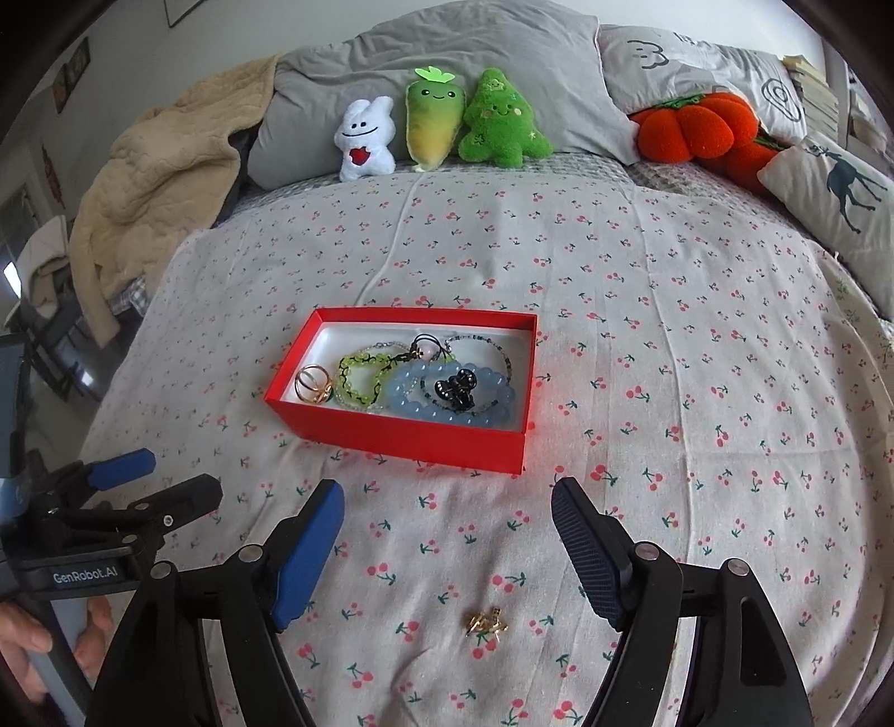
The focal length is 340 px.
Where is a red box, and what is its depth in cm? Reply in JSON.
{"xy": [498, 450], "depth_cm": 19.5}
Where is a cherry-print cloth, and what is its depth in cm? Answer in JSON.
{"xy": [712, 362], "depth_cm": 23.7}
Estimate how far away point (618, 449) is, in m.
0.21
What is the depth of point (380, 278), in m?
0.36
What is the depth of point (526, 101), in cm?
46.0
